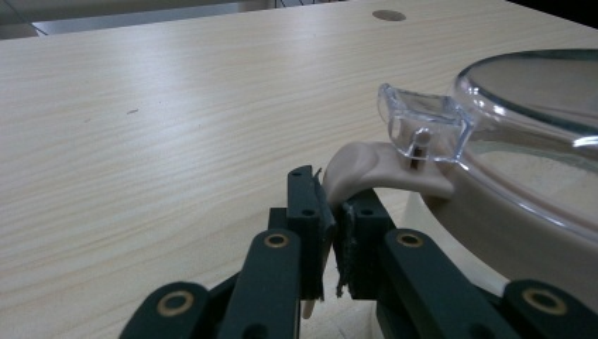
**camera to the surface at 224,181 distance pls
Measure in cm. Answer in a sentence.**
I'd estimate 19.9cm.

**Distance of the surface at 116,226 from camera < 10cm?**
no

**Check which of the surface at 90,127 and the surface at 454,307 is farther from the camera. Answer in a sentence.**
The more distant is the surface at 90,127.

